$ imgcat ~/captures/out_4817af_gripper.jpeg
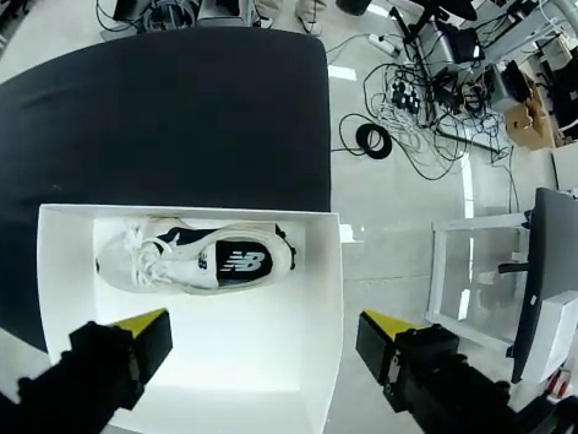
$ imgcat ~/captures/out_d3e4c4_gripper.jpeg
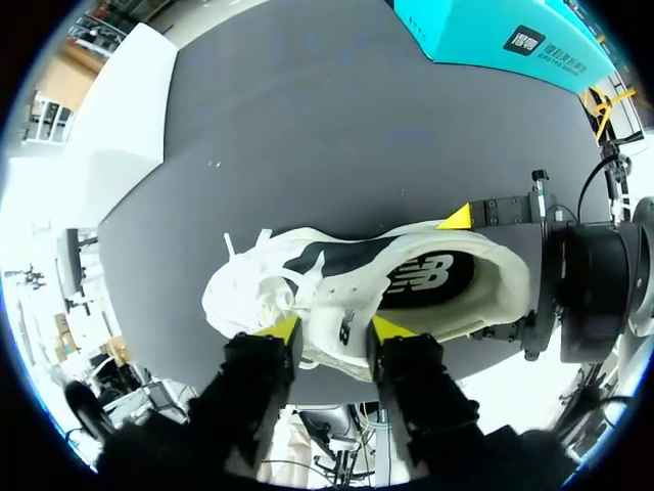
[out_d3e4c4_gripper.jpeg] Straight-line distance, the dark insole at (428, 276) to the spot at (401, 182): 9.4cm.
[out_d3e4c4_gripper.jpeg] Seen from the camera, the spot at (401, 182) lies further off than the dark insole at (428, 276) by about 3.3cm.
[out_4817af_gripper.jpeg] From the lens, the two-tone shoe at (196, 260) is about 28.6cm away.
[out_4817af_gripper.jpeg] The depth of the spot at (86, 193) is 35.3cm.
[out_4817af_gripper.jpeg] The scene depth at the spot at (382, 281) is 122.0cm.
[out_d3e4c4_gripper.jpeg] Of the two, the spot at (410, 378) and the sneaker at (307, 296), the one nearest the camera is the spot at (410, 378).
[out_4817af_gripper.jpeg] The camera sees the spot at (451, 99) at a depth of 124.1cm.
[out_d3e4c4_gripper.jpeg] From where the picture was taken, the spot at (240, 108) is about 21.7cm away.
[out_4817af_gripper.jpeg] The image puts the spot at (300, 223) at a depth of 39.6cm.
